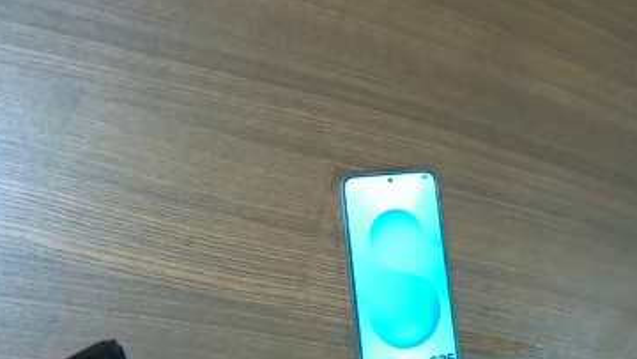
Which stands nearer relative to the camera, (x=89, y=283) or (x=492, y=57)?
(x=89, y=283)

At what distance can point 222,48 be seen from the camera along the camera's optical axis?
40.0cm

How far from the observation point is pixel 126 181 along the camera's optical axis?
376 mm

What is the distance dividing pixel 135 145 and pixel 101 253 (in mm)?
68

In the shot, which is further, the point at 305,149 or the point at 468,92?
the point at 468,92

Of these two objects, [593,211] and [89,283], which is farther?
[593,211]

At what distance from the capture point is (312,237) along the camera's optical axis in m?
0.390

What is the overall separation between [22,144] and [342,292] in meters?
0.212

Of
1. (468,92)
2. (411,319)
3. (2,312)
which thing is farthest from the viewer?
(468,92)

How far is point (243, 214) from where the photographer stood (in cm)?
38.5

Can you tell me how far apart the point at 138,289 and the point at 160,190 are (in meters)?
0.061

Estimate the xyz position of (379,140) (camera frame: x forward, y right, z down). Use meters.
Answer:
(0.410, 0.045, -0.028)

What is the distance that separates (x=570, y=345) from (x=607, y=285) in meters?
0.059

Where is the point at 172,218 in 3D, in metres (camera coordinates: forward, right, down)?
(0.377, -0.088, 0.024)

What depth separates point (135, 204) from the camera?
1.229 ft

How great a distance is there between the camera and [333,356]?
381mm

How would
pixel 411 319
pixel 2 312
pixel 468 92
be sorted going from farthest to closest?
pixel 468 92, pixel 411 319, pixel 2 312

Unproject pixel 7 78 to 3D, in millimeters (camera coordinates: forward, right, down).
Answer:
(374, -181, -60)

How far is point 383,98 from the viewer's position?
0.416 metres

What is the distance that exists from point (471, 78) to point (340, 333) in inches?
8.39

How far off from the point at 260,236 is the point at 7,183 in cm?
14.6

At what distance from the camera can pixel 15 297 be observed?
0.355 m

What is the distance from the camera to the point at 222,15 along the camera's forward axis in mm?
404
